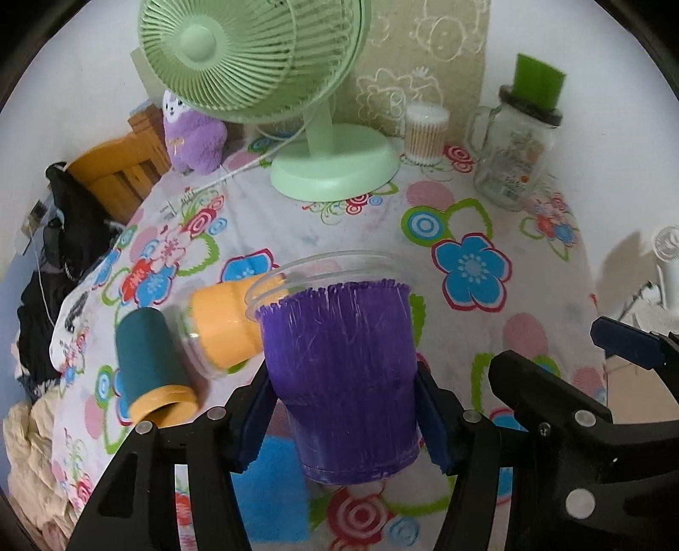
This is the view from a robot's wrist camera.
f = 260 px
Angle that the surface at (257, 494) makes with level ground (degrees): 24 degrees
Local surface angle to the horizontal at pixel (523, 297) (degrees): 0 degrees
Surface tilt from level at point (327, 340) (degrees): 19 degrees
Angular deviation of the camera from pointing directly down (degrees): 32 degrees
